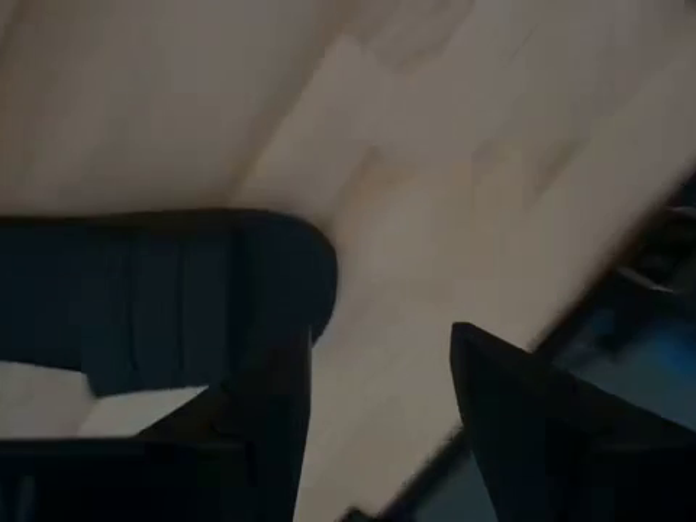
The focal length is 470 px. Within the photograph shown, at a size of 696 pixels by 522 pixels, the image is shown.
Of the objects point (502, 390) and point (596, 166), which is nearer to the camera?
point (502, 390)

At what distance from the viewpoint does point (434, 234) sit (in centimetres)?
26.5

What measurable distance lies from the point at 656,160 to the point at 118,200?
29.5 centimetres

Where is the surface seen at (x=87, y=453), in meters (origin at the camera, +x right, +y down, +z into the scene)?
(-0.019, 0.014, 0.034)

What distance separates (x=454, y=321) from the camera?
0.281 m

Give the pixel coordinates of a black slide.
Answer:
(105, 303)

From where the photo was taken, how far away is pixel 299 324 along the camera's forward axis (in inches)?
10.03

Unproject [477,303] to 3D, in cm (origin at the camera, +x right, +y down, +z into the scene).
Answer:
(7.7, 2.5, 27.9)

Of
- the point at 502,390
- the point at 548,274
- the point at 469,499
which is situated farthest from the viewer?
the point at 469,499

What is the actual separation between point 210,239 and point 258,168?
48 mm

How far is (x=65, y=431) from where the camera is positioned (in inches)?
11.41

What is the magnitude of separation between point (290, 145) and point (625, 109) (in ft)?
0.590

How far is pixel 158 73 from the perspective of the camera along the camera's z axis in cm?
23.4

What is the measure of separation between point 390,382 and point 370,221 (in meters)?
0.102

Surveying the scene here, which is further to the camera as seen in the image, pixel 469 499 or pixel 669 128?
pixel 469 499

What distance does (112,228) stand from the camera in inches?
9.05

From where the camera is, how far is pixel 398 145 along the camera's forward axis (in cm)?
25.0

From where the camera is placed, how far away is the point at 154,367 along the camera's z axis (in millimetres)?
223
